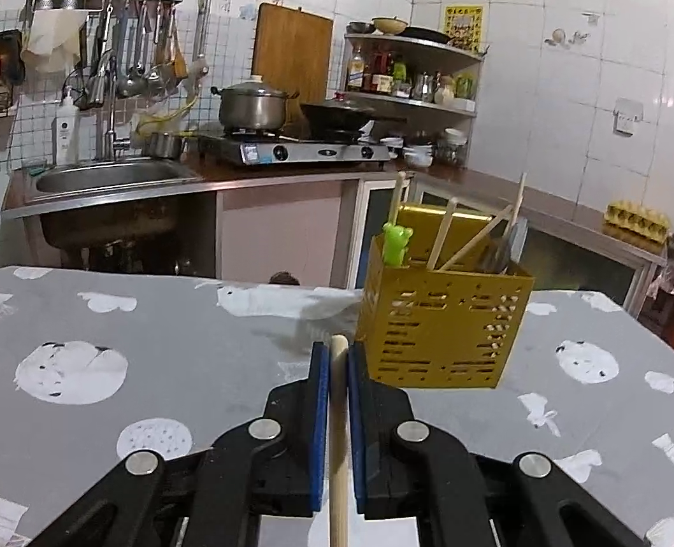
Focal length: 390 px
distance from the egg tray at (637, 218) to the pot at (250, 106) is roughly 60.9 inches
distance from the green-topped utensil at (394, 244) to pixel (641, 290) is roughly 48.4 inches
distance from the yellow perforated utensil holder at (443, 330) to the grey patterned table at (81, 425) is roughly 13.1 inches
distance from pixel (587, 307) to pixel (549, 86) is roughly 61.0 inches
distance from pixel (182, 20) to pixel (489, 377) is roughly 63.2 inches
